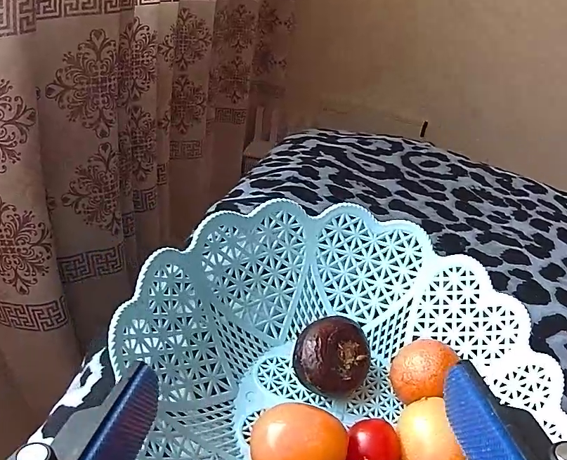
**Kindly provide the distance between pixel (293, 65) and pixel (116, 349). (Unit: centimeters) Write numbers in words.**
one hundred sixty-three centimetres

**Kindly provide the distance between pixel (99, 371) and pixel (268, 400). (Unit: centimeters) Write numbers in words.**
nine centimetres

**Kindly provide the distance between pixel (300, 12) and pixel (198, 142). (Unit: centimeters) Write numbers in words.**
eighty-one centimetres

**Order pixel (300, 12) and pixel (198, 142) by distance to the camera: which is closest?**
pixel (198, 142)

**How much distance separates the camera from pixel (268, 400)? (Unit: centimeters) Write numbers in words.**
twenty-one centimetres

